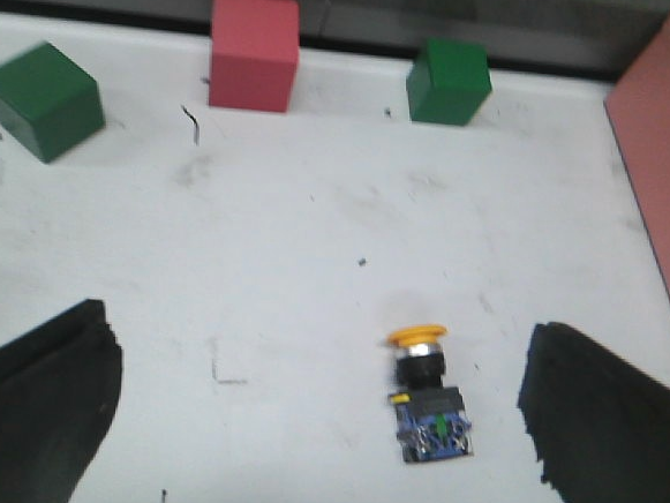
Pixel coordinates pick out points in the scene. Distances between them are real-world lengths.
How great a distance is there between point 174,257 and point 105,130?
0.346ft

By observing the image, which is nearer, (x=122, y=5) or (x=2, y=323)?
(x=2, y=323)

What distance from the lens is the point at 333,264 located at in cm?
38.2

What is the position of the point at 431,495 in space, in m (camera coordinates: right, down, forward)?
(0.056, 0.142, 0.340)

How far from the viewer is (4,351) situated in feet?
0.245

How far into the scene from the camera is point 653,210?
446mm

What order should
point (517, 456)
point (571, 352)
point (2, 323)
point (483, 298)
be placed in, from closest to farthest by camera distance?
point (571, 352) → point (2, 323) → point (517, 456) → point (483, 298)

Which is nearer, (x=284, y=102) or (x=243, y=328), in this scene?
(x=243, y=328)

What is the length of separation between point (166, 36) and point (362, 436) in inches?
12.74

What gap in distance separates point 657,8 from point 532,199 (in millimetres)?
177

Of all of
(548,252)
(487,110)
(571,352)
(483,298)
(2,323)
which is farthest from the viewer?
(487,110)

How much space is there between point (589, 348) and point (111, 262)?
317mm

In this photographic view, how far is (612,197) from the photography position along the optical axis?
461 millimetres

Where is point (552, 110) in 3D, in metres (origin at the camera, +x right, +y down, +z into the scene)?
(0.190, -0.123, 0.490)

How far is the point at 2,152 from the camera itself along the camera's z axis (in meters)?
0.363

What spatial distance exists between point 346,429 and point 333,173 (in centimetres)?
17.7

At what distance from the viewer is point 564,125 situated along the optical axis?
0.485m

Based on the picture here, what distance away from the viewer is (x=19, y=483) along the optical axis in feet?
0.241

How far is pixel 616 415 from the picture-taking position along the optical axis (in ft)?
0.256

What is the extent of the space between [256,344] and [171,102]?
0.189 m

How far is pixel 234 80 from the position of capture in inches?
15.15

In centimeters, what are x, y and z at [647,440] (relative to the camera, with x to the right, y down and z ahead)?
(3.9, 2.4, 7.3)

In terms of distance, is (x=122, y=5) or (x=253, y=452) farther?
(x=122, y=5)
